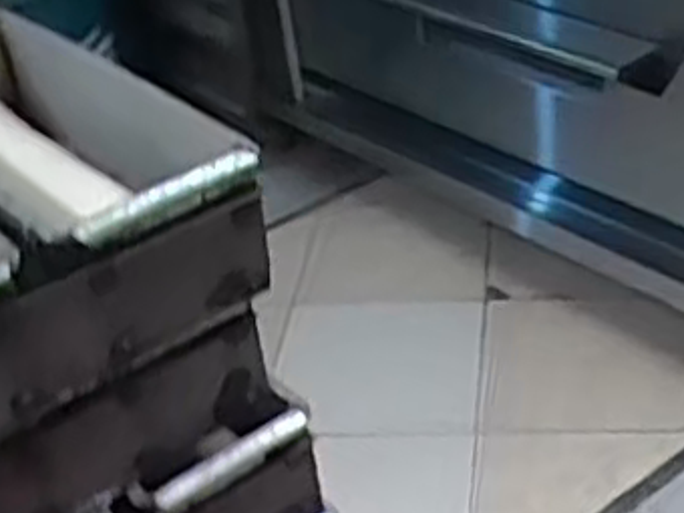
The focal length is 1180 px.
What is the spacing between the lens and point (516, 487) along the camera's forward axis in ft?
6.61

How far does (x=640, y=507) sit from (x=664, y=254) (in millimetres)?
465

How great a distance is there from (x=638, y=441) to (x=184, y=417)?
1446mm

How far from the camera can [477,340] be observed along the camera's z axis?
8.014 feet

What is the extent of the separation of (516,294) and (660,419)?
1.579 ft

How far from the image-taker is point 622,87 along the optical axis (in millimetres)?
2035

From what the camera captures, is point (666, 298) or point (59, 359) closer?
point (59, 359)

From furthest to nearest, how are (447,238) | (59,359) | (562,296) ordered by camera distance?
(447,238) > (562,296) > (59,359)

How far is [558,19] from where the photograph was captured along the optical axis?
2.17 metres

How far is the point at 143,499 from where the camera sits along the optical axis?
729mm

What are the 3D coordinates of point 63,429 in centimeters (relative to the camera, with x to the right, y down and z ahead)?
(-16.6, 10.4, 71.4)

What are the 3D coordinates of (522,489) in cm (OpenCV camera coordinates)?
(31.2, 40.4, 201.1)

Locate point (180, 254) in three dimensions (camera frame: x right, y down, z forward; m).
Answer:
(-0.091, -0.001, 0.670)

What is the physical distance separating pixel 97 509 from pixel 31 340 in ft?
0.47

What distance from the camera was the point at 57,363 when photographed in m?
0.65

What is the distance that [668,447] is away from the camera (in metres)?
2.03

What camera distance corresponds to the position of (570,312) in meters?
2.40

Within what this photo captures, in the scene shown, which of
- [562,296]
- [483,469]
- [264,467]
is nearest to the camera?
[264,467]

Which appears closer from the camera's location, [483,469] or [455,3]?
[483,469]

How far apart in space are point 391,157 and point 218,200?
211.2cm

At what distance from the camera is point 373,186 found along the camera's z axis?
2.92 m

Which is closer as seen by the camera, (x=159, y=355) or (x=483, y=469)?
(x=159, y=355)

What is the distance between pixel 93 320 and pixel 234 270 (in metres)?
0.09
